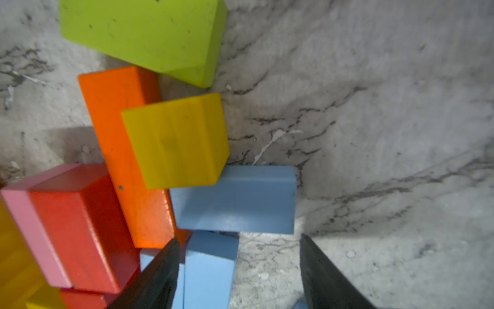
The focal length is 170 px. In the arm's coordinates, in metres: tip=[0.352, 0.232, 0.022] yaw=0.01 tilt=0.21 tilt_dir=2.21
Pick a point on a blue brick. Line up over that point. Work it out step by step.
Blue brick: at (211, 267)
Going straight down, the gripper lands at: (244, 233)
Error right in the picture ≈ -0.016 m
Error up in the picture ≈ -0.012 m
Picture right, in the arm's axes = (cos(yaw), sin(yaw)) = (cos(0.01), sin(0.01)) = (1.000, 0.010)
Picture up, in the arm's axes = (-sin(yaw), cos(yaw)) = (-0.010, 1.000)
Move = error right · picture right + error up · picture up = -0.016 · (1.000, 0.010) + (-0.012) · (-0.010, 1.000) = (-0.016, -0.012) m
Target = tip + move = (0.352, 0.232) + (-0.016, -0.012) = (0.336, 0.220) m
Length of the move = √((-0.016)² + (-0.012)²) = 0.02000 m
Lined up before the move (within 0.02 m)? 0.02000 ≥ 0.02, so no
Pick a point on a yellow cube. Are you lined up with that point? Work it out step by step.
Yellow cube: at (176, 142)
Going straight down, the gripper lands at: (244, 233)
Error right in the picture ≈ -0.019 m
Error up in the picture ≈ 0.061 m
Picture right, in the arm's axes = (cos(yaw), sin(yaw)) = (cos(0.01), sin(0.01)) = (1.000, 0.010)
Picture up, in the arm's axes = (-sin(yaw), cos(yaw)) = (-0.010, 1.000)
Move = error right · picture right + error up · picture up = -0.019 · (1.000, 0.010) + 0.061 · (-0.010, 1.000) = (-0.020, 0.061) m
Target = tip + move = (0.352, 0.232) + (-0.020, 0.061) = (0.332, 0.293) m
Length of the move = √((-0.020)² + 0.061²) = 0.064 m
Lined up (within 0.02 m)? 0.064 ≥ 0.02, so no
